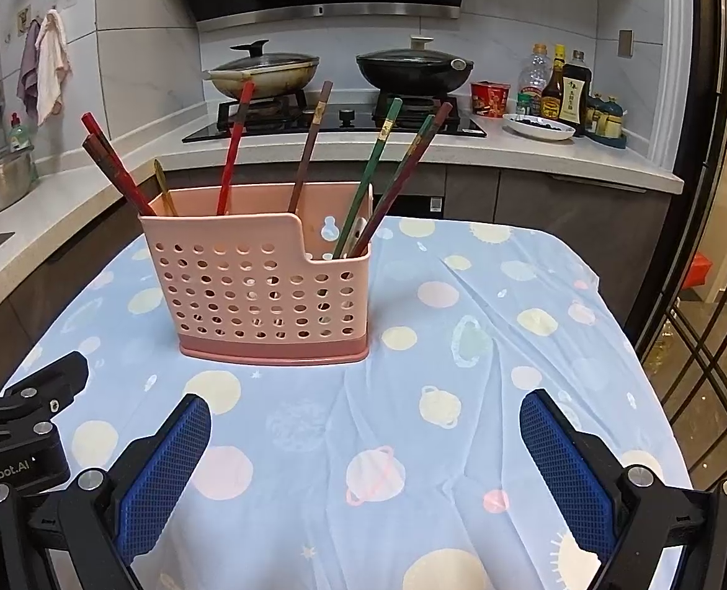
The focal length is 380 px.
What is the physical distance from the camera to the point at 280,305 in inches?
12.10

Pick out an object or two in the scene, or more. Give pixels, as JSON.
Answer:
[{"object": "gold utensil handle", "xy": [164, 190]}]

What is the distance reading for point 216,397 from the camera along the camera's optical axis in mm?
306

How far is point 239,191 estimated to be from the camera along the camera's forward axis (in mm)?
312

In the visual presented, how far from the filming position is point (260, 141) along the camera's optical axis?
2.605 feet

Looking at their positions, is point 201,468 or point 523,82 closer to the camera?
point 201,468

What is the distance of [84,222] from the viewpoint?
0.568 m

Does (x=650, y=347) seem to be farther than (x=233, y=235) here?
Yes

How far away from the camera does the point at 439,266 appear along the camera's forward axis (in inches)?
18.67

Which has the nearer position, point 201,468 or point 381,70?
point 201,468

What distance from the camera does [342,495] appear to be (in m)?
0.239

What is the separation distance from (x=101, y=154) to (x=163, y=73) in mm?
1024

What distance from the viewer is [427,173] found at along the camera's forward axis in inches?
31.30

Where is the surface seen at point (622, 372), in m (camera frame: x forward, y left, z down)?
(0.320, -0.261, 0.079)

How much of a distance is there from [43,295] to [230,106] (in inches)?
29.19

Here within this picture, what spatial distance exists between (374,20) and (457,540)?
137.2 centimetres

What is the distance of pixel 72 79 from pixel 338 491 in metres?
1.082

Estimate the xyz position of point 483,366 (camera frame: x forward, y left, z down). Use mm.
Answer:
(336, -109, 66)
